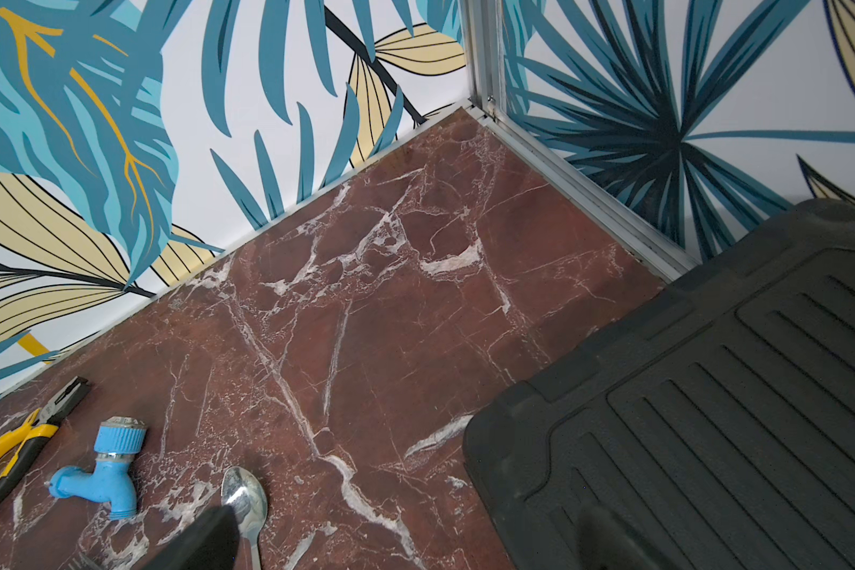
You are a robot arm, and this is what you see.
Q1. The gripper needs to line up with the blue plastic tap; what side-to-side move does that take? Tell me briefly.
A1. Roughly 27.6 cm left.

Q2. Checking: how far is the blue plastic tap from my camera right now? Tell me briefly.
A2. About 33.2 cm.

